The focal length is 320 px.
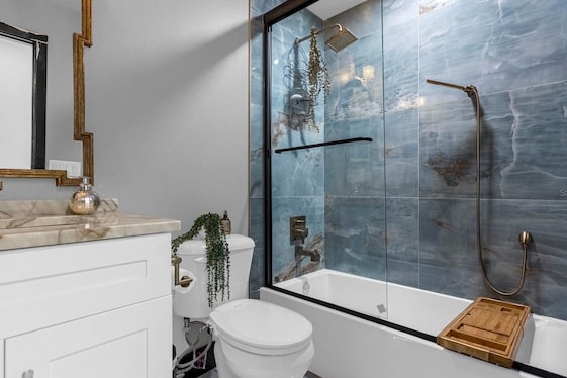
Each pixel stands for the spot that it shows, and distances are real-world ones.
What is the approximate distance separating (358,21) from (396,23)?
46 centimetres

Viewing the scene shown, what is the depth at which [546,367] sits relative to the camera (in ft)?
3.90

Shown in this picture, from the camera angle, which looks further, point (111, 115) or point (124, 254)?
point (111, 115)

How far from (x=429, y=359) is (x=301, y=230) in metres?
1.05

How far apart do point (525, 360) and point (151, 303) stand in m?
1.39

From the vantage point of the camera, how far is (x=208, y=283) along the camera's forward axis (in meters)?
1.48

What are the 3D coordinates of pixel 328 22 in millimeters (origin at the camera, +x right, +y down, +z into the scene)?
(272, -1001, 1962)

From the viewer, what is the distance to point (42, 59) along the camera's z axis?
121 centimetres

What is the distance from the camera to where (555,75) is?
165cm

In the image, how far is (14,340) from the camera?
25.3 inches

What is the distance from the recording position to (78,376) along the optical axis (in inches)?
28.7

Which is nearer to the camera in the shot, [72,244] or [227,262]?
[72,244]

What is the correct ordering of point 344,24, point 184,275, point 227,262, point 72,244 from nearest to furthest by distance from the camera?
point 72,244 → point 184,275 → point 227,262 → point 344,24

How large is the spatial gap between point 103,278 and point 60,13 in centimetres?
111

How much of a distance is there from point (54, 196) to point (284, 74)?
150cm

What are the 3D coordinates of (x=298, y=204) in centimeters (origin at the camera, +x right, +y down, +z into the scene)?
(10, 11, 221)

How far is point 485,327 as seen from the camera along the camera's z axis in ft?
4.51

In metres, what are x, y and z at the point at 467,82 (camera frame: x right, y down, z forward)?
(1.08, -0.63, 1.94)

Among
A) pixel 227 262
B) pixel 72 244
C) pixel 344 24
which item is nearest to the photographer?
pixel 72 244

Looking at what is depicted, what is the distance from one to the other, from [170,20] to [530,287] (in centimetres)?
229

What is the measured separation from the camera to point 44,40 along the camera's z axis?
122 centimetres

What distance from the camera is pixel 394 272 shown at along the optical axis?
2.15m
